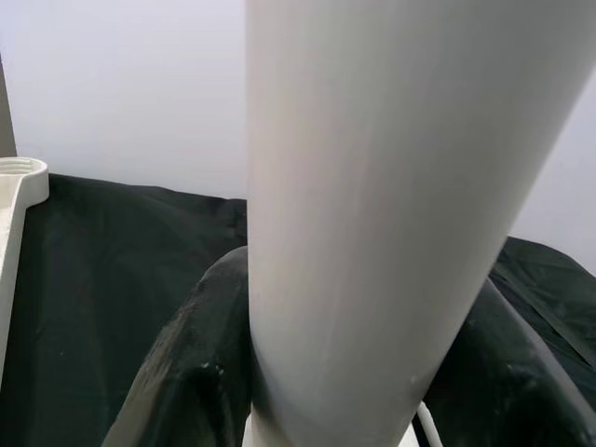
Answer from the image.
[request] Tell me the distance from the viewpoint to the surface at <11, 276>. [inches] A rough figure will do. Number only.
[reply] 12
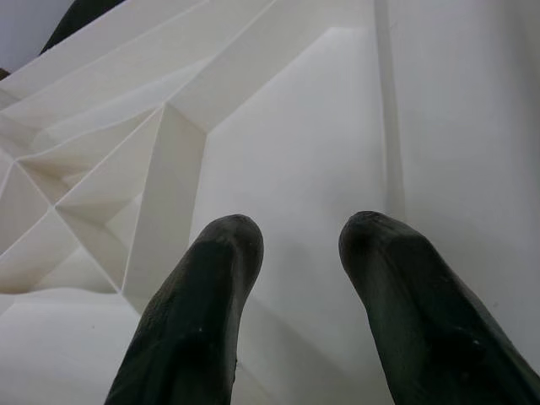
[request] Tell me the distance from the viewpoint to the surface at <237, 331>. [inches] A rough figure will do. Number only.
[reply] 3
